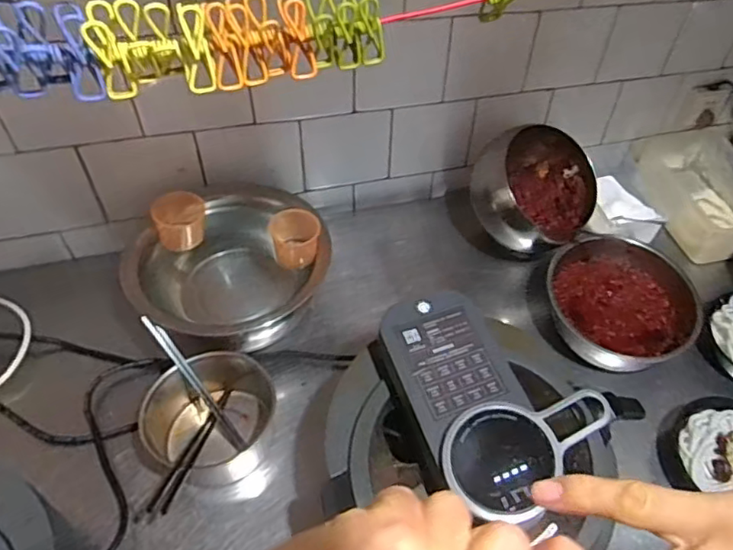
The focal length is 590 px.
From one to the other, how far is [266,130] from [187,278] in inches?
10.11

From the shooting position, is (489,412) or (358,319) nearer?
(489,412)

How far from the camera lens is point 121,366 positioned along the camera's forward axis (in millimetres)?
898

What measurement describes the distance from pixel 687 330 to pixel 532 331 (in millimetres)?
258

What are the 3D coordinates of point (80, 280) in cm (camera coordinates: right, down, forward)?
(-44.5, 0.6, 102.1)

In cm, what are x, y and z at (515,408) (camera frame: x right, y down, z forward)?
(15.8, 14.0, 60.6)

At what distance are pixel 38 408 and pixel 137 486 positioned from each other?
184 mm

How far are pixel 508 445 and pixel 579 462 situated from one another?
11.6 centimetres

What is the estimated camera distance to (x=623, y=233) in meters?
1.023

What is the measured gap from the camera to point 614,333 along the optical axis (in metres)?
0.913

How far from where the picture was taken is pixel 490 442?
1.902 feet

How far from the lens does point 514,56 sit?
97.5cm

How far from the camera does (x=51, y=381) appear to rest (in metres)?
0.894

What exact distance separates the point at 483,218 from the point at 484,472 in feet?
1.714

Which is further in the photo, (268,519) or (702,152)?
(702,152)

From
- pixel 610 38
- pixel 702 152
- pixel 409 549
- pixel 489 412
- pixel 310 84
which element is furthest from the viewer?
pixel 702 152

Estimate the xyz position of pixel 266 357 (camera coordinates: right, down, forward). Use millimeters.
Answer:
(-141, 120, 908)

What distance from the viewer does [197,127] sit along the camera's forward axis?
3.008 feet

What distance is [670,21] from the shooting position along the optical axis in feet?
3.297

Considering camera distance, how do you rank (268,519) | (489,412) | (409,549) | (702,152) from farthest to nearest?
1. (702,152)
2. (268,519)
3. (489,412)
4. (409,549)

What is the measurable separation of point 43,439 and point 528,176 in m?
0.842

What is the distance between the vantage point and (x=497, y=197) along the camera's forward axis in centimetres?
93.4
